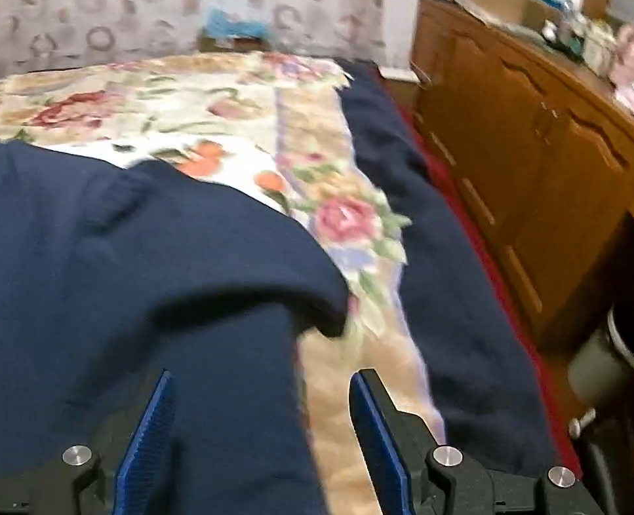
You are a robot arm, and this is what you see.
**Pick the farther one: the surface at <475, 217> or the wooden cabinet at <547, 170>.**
the surface at <475, 217>

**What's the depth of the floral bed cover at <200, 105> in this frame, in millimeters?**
844 mm

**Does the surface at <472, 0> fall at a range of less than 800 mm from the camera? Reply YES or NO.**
NO

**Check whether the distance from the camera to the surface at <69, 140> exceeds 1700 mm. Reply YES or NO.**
NO

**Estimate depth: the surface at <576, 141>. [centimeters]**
95 cm

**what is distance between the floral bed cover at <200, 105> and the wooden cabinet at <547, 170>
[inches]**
39 in

